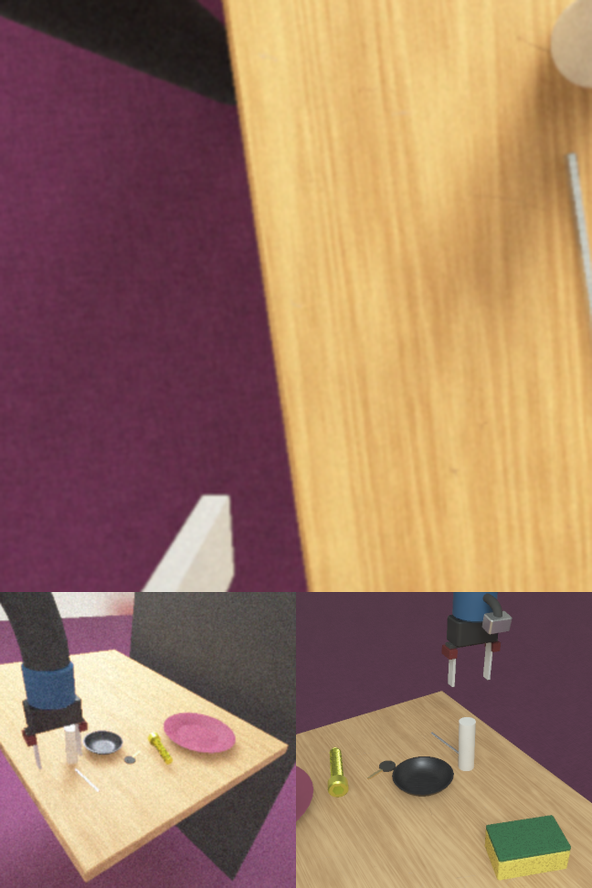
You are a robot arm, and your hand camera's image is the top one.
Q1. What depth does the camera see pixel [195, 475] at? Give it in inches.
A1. 43.9 inches

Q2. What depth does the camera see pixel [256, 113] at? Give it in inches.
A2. 8.1 inches

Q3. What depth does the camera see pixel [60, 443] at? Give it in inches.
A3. 44.5 inches

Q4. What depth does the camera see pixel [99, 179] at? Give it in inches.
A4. 41.0 inches

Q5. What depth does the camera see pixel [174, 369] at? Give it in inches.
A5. 42.7 inches

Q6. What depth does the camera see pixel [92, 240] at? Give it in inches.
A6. 41.8 inches

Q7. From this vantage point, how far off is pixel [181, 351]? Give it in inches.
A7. 42.4 inches

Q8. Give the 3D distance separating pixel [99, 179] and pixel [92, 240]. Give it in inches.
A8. 3.6 inches

